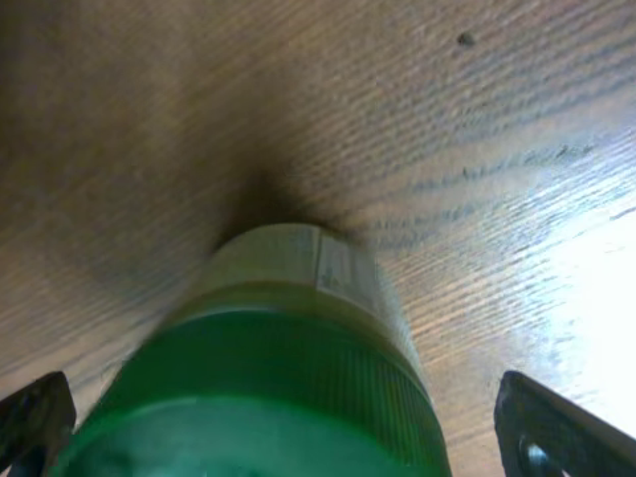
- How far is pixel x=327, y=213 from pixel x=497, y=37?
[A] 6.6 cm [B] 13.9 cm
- A
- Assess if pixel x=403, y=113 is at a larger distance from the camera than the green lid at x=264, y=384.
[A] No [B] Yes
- B
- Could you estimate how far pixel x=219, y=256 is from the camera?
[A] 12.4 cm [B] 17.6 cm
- A
